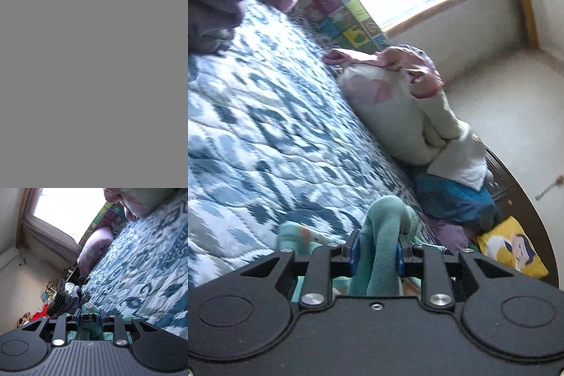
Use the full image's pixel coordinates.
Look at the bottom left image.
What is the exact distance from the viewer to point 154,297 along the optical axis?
0.605 ft

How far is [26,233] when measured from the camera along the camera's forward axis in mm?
1922

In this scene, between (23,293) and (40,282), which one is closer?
(23,293)

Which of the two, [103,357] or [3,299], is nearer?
[103,357]

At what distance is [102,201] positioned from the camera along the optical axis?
127.8 centimetres

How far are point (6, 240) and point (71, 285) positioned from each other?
2295 millimetres

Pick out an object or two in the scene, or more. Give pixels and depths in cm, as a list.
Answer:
- lilac pillow (95, 249): 121.4 cm
- teal garment (90, 322): 10.3 cm

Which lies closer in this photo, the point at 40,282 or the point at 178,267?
the point at 178,267

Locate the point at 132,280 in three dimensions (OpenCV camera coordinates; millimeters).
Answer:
(114, -6, 303)

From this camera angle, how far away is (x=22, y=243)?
219.3cm

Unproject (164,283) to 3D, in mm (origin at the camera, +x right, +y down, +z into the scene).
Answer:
(138, 1, 178)

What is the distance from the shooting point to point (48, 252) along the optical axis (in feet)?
6.939

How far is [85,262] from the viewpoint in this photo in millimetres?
1365

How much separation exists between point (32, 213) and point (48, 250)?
948mm

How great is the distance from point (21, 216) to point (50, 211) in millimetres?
690

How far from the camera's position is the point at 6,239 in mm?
1672

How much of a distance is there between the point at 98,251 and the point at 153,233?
0.913 m

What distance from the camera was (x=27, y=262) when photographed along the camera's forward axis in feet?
7.089
